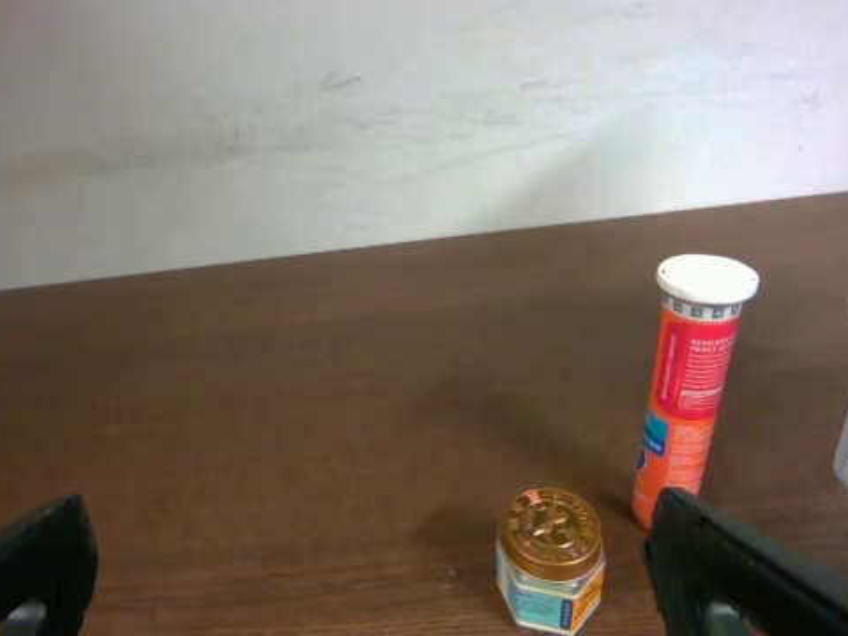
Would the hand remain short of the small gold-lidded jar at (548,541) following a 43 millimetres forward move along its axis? Yes.
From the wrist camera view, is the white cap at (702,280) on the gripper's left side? No.
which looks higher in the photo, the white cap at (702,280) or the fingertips The white cap at (702,280).
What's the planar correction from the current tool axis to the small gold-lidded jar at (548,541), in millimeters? Right 67 millimetres and down 102 millimetres.
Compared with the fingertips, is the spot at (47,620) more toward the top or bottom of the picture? Bottom.
